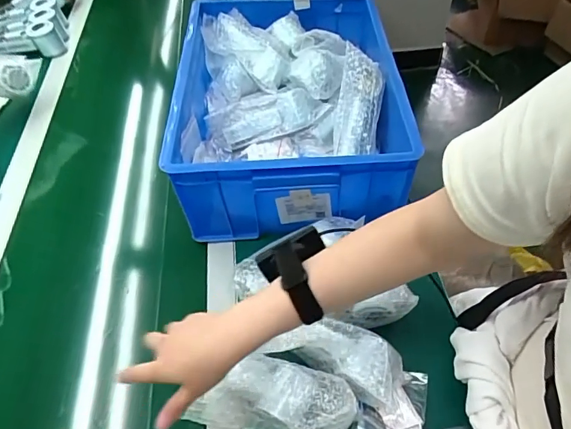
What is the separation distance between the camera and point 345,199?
24.91 inches

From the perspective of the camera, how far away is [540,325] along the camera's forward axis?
1.285ft

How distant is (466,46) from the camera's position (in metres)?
2.196

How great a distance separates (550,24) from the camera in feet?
6.193

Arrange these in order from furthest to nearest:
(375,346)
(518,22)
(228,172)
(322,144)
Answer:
1. (518,22)
2. (322,144)
3. (228,172)
4. (375,346)

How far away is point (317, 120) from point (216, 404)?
0.458 m

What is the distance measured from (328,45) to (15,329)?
2.999 feet

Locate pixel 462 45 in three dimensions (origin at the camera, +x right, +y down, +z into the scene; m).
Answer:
(0.932, -0.882, 2.198)

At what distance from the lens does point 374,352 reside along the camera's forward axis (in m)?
0.488

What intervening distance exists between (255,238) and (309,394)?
11.05 inches

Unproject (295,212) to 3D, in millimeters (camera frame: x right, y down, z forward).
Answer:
(18, -3, 658)

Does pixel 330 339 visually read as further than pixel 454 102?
No

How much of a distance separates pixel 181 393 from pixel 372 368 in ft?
0.669

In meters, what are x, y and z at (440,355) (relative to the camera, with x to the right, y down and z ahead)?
(0.198, 0.179, 0.525)

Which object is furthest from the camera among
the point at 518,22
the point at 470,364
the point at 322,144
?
the point at 518,22

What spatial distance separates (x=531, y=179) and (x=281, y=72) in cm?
60.1

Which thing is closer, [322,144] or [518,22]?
[322,144]

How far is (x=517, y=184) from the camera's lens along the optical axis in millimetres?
254

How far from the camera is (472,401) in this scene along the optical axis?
0.389 m

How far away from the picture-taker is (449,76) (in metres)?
2.104

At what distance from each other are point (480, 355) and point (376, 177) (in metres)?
0.272

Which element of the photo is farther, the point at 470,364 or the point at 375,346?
the point at 375,346

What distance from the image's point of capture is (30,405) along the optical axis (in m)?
1.053
